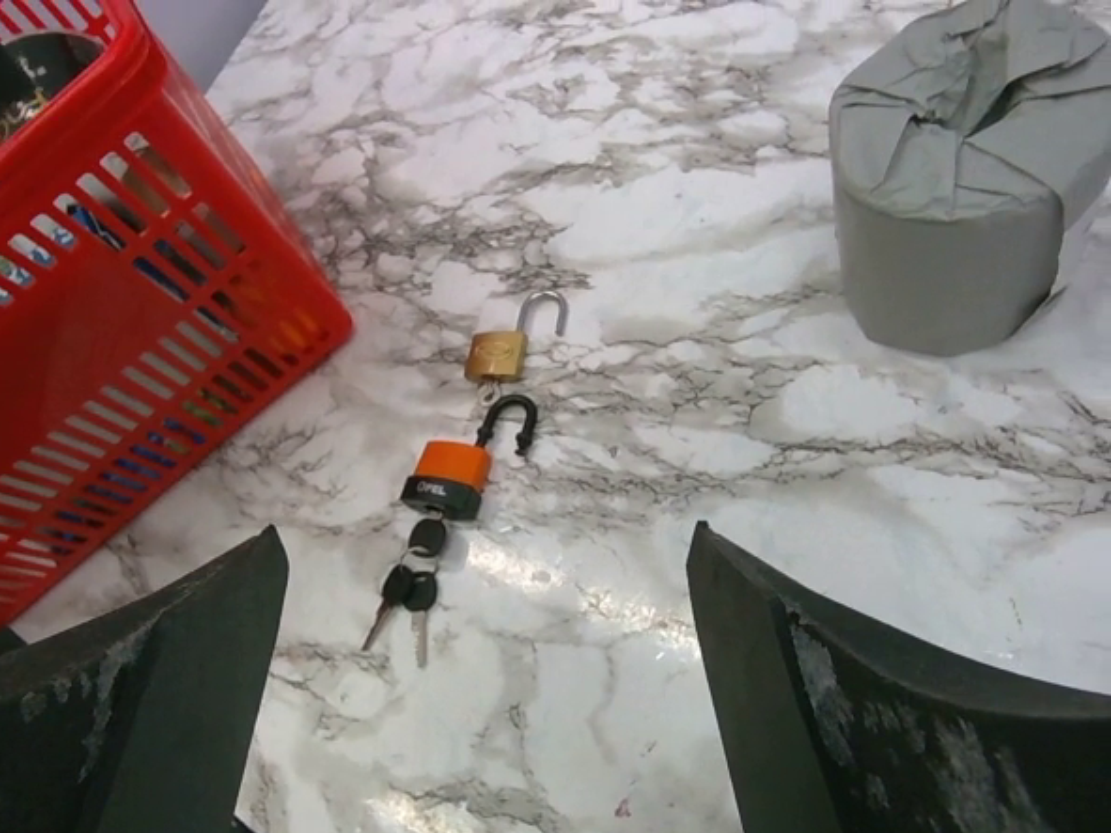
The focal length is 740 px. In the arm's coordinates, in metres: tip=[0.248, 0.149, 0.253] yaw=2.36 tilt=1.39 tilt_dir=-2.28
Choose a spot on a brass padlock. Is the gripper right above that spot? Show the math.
Brass padlock: at (499, 352)
Spot straight below the gripper: (703, 723)
Offset right in the image ≈ -0.093 m
Offset up in the image ≈ 0.226 m
Image right, in the arm's axes = (cos(yaw), sin(yaw)) = (cos(2.36), sin(2.36)) = (-0.710, 0.704)
Image up, in the arm's axes = (-sin(yaw), cos(yaw)) = (-0.704, -0.710)
Move = offset right × image right + offset up × image up = -0.093 × (-0.710, 0.704) + 0.226 × (-0.704, -0.710) = (-0.093, -0.226) m
New position = tip + move = (0.248, 0.149) + (-0.093, -0.226) = (0.155, -0.077) m
Length of the move = √((-0.093)² + (-0.226)²) = 0.244 m
Lined up (within 0.02 m)? 0.244 ≥ 0.02, so no
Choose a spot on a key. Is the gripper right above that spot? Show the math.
Key: at (420, 600)
Spot straight below the gripper: (703, 723)
Offset right in the image ≈ -0.150 m
Offset up in the image ≈ 0.077 m
Image right, in the arm's axes = (cos(yaw), sin(yaw)) = (cos(2.36), sin(2.36)) = (-0.710, 0.704)
Image up, in the arm's axes = (-sin(yaw), cos(yaw)) = (-0.704, -0.710)
Move = offset right × image right + offset up × image up = -0.150 × (-0.710, 0.704) + 0.077 × (-0.704, -0.710) = (0.052, -0.160) m
New position = tip + move = (0.248, 0.149) + (0.052, -0.160) = (0.300, -0.011) m
Length of the move = √(0.052² + (-0.160)²) = 0.168 m
Lined up (within 0.02 m)? 0.168 ≥ 0.02, so no
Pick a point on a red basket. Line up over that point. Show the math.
Red basket: at (119, 292)
Spot straight below the gripper: (703, 723)
Offset right in the image ≈ -0.263 m
Offset up in the image ≈ 0.225 m
Image right, in the arm's axes = (cos(yaw), sin(yaw)) = (cos(2.36), sin(2.36)) = (-0.710, 0.704)
Image up, in the arm's axes = (-sin(yaw), cos(yaw)) = (-0.704, -0.710)
Move = offset right × image right + offset up × image up = -0.263 × (-0.710, 0.704) + 0.225 × (-0.704, -0.710) = (0.028, -0.345) m
New position = tip + move = (0.248, 0.149) + (0.028, -0.345) = (0.276, -0.196) m
Length of the move = √(0.028² + (-0.345)²) = 0.346 m
Lined up to begin with (within 0.02 m)? 0.346 ≥ 0.02, so no
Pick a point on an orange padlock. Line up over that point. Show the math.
Orange padlock: at (448, 480)
Spot straight below the gripper: (703, 723)
Offset right in the image ≈ -0.122 m
Offset up in the image ≈ 0.138 m
Image right, in the arm's axes = (cos(yaw), sin(yaw)) = (cos(2.36), sin(2.36)) = (-0.710, 0.704)
Image up, in the arm's axes = (-sin(yaw), cos(yaw)) = (-0.704, -0.710)
Move = offset right × image right + offset up × image up = -0.122 × (-0.710, 0.704) + 0.138 × (-0.704, -0.710) = (-0.011, -0.184) m
New position = tip + move = (0.248, 0.149) + (-0.011, -0.184) = (0.237, -0.035) m
Length of the move = √((-0.011)² + (-0.184)²) = 0.184 m
Lined up to begin with (within 0.02 m)? 0.184 ≥ 0.02, so no
